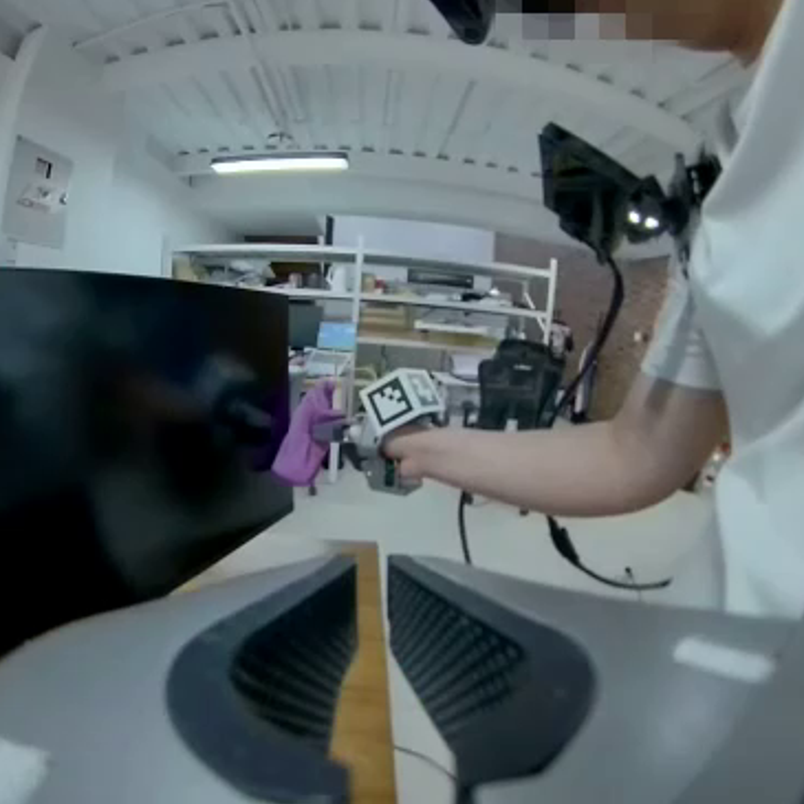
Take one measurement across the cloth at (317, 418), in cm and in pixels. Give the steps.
Real size ≈ 17.8 cm
Endpoints: (290, 482), (334, 381)
Apparent size = √((334 − 290)² + (482 − 381)²) = 110 px
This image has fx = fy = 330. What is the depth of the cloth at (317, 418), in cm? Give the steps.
Depth = focal length × real size / apparent size = 330 × 17.8 / 110 = 53.4 cm
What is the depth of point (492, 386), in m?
2.014
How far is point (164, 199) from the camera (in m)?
2.720
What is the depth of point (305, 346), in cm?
263.9
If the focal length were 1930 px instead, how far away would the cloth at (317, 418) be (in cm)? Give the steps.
Depth = focal length × real size / apparent size = 1930 × 17.8 / 110 = 312.3 cm
